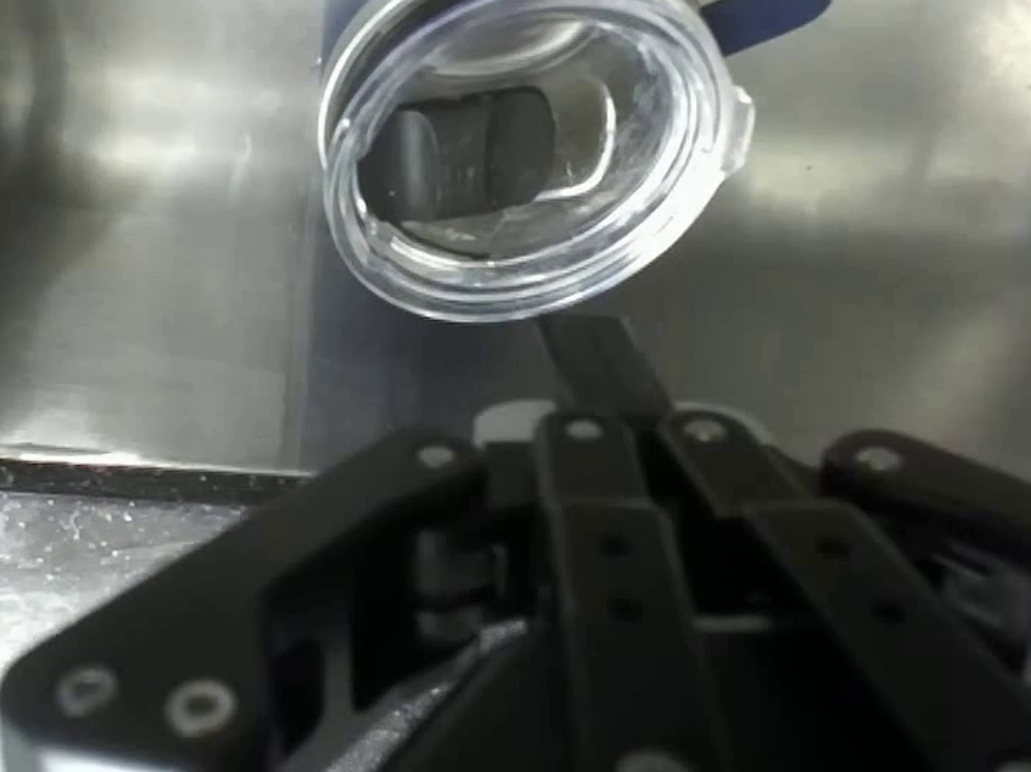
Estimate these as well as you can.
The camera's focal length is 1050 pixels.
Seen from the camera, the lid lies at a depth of 23.2 centimetres.
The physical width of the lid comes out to 9.0 centimetres.
